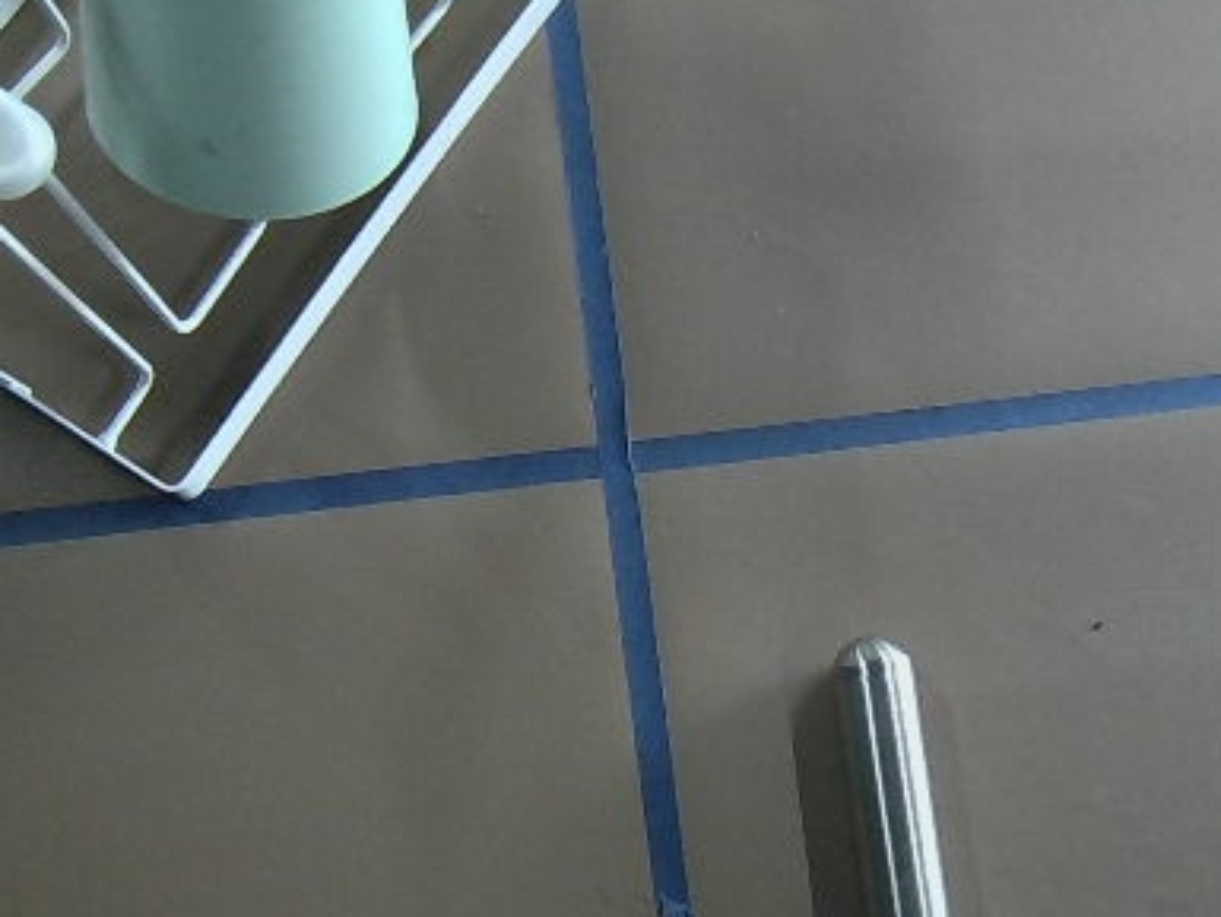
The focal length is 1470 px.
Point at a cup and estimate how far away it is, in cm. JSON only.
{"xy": [245, 49], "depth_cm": 30.5}
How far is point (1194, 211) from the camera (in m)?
0.453
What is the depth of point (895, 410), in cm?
44.2
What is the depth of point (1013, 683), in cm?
43.6
